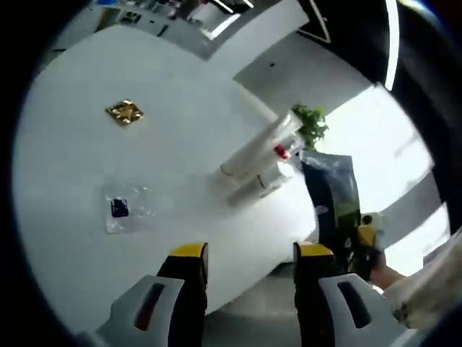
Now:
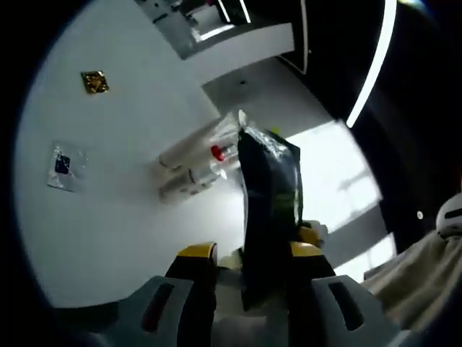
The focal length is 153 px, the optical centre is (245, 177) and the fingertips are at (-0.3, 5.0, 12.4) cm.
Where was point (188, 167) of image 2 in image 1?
[256, 173]
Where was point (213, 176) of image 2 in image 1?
[282, 178]
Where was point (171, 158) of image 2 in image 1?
[235, 167]
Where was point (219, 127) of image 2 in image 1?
[279, 130]
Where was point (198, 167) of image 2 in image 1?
[265, 171]
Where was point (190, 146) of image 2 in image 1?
[253, 152]
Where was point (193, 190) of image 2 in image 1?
[263, 193]
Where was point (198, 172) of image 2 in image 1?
[268, 176]
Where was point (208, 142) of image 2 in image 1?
[271, 144]
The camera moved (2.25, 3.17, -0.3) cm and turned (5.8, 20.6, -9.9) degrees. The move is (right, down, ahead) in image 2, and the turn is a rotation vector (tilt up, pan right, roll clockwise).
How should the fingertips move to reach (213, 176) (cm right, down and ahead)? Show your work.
Same point in image 1: (282, 178)
Lens distortion: small
Without the rotation = (282, 178) rotated by (-5.8, -20.6, 9.9) degrees = (224, 195)
Disparity in y = 195 - 176 = 19 px
Pixels from centre = 195 - 177 = 18 px
Depth = (focal length · move down - pixels from centre · move ahead) / disparity = (153 · 3.17 - 18 · (-0.3)) / 19 = (485.01 - (-5.4)) / 19 = 490.41 / 19 = 25.8 cm
Right of the camera ≈ -5.5 cm
Down from the camera ≈ -0.3 cm
Offset = (right, down, depth) - fingertips = (-5.5, -0.3, 25.8) - (-0.3, 5.0, 12.4) = (-5.2, -5.3, 13.4) cm
Between the fingers? no
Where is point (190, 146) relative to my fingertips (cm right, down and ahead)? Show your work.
Same point in image 1: (253, 152)
Lens distortion: too large to triangulate
Depth ≈ 24.3 cm
Right of the camera ≈ -9.2 cm
Down from the camera ≈ -5.3 cm
Offset = (right, down, depth) - fingertips = (-9.2, -5.3, 24.3) - (-0.3, 5.0, 12.4) = (-8.9, -10.3, 11.9) cm
Between the fingers? no
